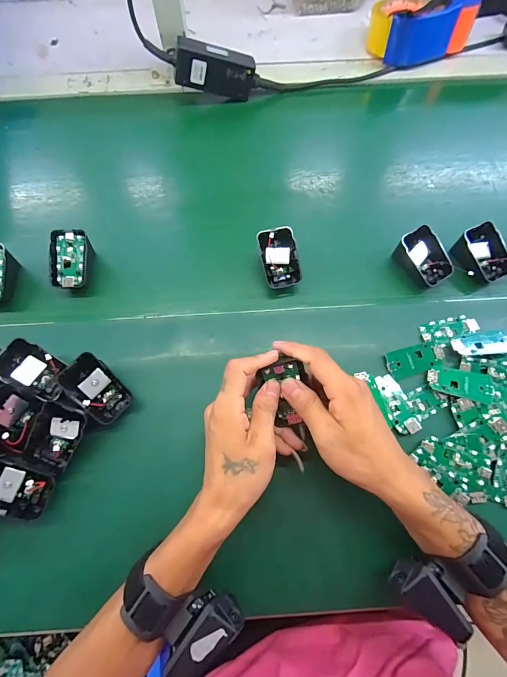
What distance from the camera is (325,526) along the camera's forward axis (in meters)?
0.321

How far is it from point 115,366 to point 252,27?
66.8 centimetres

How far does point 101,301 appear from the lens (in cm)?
42.9

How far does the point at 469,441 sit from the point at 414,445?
0.054 metres

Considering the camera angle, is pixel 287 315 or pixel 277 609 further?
pixel 287 315

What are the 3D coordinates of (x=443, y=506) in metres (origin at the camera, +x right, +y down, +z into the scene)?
(0.148, 0.131, 0.259)

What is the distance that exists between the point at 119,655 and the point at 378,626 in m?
0.294

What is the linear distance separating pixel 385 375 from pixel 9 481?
390 millimetres

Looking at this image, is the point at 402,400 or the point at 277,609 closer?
the point at 277,609

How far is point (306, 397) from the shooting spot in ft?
0.947

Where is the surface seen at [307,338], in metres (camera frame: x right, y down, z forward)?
(0.062, 0.000, 0.382)

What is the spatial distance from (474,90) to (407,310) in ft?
1.635

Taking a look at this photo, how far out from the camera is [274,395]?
11.65 inches

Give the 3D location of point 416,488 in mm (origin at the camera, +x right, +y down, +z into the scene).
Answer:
(128, 118, 261)

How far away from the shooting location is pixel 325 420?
0.275 m

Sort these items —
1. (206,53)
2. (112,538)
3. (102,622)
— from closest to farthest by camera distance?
(102,622) → (112,538) → (206,53)

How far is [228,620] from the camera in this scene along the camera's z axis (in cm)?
25.0

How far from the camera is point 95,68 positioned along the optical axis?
58.0cm

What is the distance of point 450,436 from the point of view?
0.341 metres

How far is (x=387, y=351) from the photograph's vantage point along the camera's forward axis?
371 millimetres

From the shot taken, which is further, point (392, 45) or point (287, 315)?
point (392, 45)

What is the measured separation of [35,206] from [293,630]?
625 millimetres

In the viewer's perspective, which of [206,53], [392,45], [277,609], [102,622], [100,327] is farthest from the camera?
[392,45]
